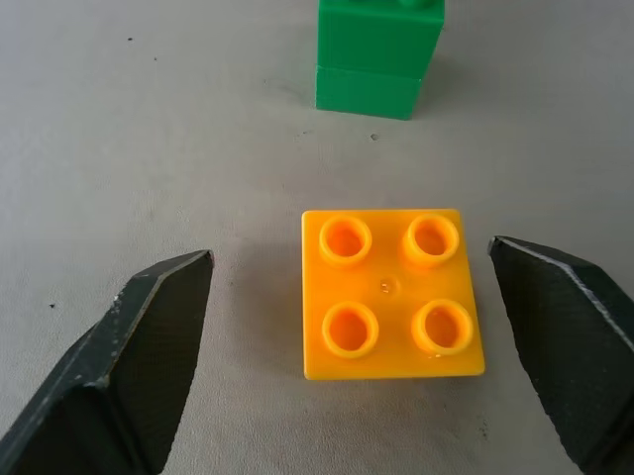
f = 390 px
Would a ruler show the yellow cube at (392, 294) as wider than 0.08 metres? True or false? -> false
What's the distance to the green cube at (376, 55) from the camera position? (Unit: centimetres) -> Looks like 10.7 centimetres.
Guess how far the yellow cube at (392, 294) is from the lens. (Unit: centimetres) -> About 8.6 centimetres.
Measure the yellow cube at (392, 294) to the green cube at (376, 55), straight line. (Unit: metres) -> I get 0.066 metres.
